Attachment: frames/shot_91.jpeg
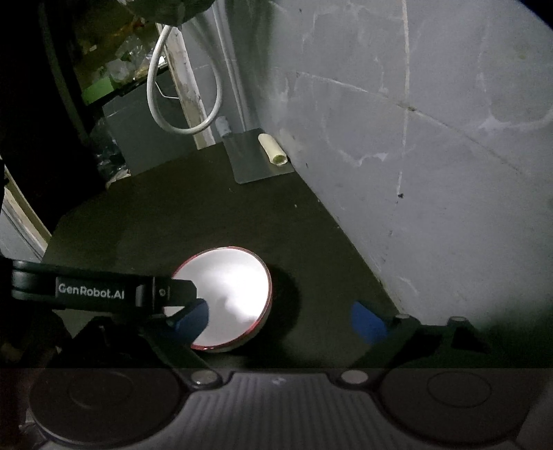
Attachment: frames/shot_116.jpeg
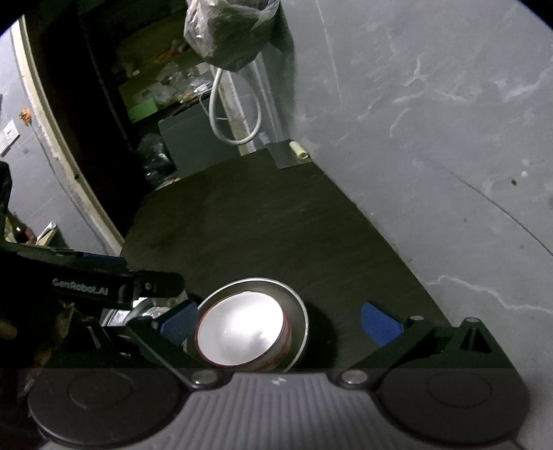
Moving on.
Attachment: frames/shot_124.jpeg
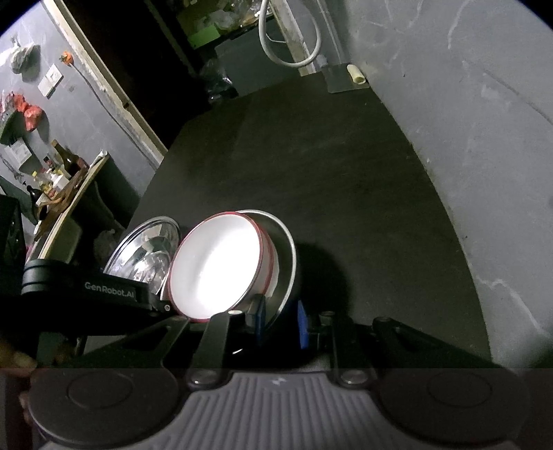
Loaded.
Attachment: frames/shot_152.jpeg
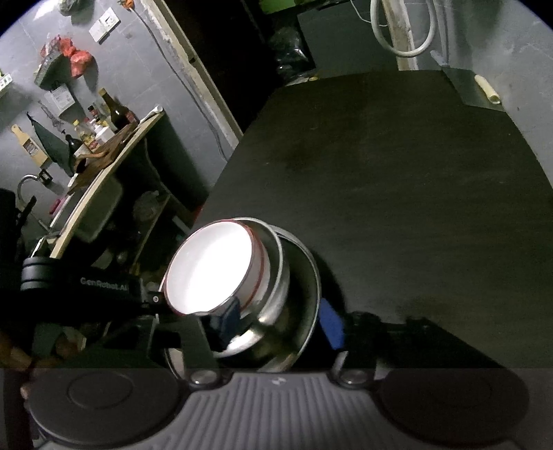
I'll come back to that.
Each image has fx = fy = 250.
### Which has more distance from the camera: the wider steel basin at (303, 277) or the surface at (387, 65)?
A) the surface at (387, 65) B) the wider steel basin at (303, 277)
A) the surface at (387, 65)

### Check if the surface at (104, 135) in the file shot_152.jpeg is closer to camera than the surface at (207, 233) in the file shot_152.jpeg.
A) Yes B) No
B) No

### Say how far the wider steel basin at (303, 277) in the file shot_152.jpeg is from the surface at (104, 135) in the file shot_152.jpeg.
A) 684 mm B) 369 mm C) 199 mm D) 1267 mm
D) 1267 mm

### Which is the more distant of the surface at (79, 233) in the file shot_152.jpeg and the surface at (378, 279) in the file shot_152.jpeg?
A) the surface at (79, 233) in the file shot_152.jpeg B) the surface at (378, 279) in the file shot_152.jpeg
A) the surface at (79, 233) in the file shot_152.jpeg

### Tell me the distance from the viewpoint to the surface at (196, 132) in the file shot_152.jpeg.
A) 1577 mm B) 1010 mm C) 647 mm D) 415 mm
B) 1010 mm

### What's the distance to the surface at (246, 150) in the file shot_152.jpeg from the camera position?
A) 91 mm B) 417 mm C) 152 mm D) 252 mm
B) 417 mm

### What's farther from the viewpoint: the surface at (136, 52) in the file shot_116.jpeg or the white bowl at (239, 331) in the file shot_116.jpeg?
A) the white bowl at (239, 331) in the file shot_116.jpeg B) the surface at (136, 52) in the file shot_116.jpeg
B) the surface at (136, 52) in the file shot_116.jpeg

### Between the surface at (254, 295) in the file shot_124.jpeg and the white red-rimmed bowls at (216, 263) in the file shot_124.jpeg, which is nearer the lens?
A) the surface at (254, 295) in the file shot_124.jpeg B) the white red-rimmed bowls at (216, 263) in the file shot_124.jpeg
A) the surface at (254, 295) in the file shot_124.jpeg

